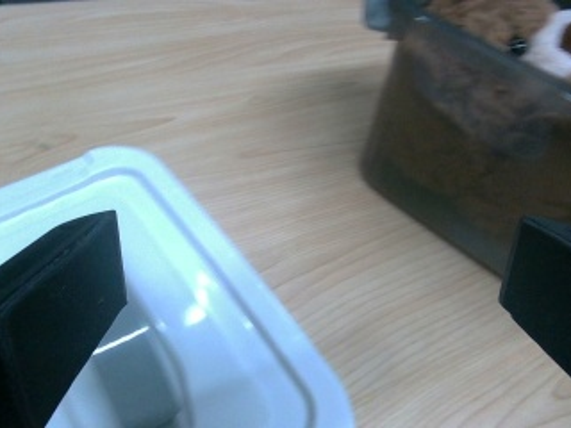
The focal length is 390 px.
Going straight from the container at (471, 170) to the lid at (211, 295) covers 6.5 inches.
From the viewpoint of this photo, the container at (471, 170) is 8.9 inches away.
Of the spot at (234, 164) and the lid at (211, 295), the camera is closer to the lid at (211, 295).
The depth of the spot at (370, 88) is 14.5 inches.
